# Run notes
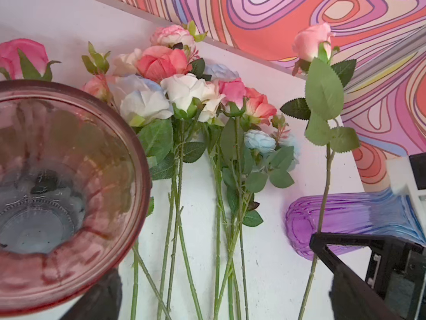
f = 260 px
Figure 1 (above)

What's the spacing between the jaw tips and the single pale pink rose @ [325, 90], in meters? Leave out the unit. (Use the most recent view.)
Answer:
0.250
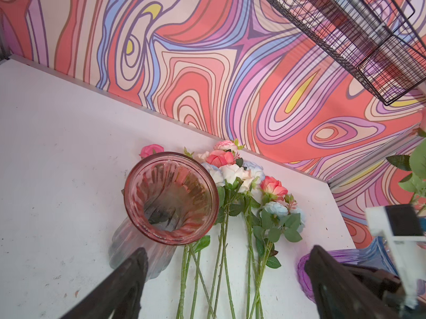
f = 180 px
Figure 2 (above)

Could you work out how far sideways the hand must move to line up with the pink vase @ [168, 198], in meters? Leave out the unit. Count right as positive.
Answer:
-0.079
